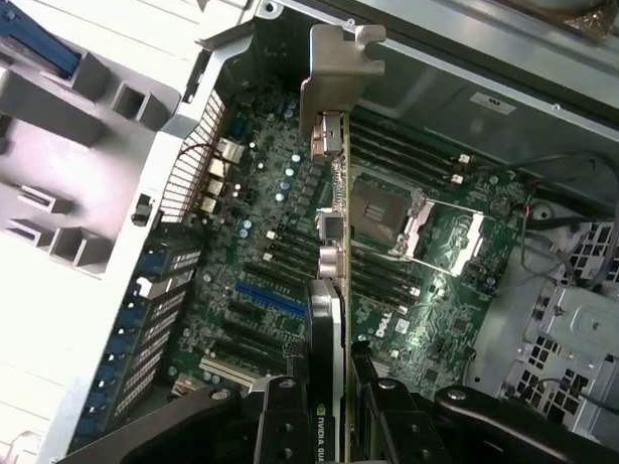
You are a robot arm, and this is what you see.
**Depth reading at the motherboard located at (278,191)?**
15.3 in

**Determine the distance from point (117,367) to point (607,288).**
15.9 in

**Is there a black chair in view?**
no

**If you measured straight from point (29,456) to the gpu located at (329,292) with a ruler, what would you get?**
10.9 in

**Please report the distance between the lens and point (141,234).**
9.5 in

